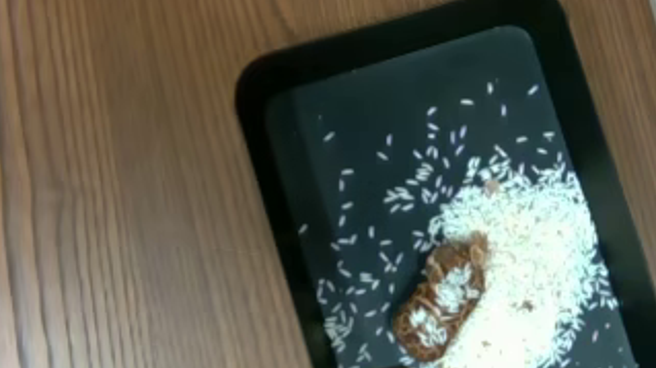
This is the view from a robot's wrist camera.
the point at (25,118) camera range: 41.7 centimeters
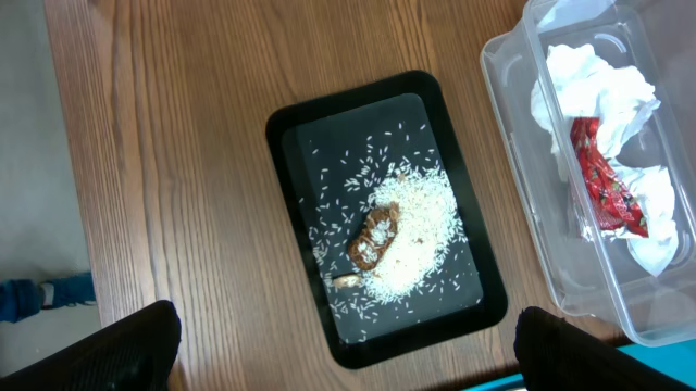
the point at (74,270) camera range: 118.6 centimeters
